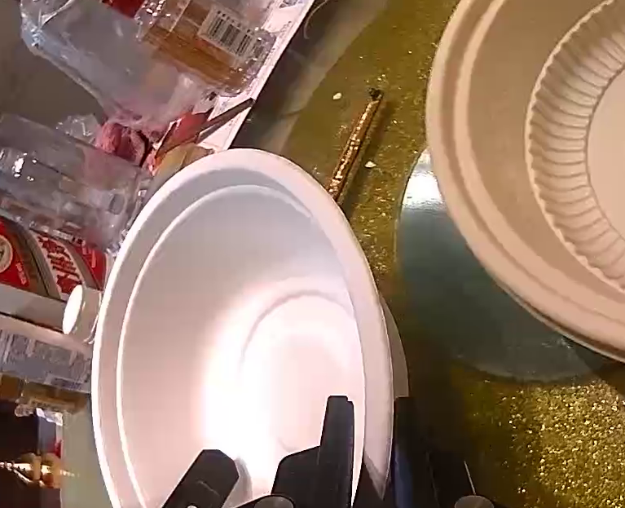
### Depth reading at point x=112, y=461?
6.9 in

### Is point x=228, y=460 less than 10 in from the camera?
yes

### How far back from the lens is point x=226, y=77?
13.0 in

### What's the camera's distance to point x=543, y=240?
4.3 in

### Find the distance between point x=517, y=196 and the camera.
4.7 in

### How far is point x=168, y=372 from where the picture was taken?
7.8 in

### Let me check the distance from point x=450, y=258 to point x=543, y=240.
2.4 in

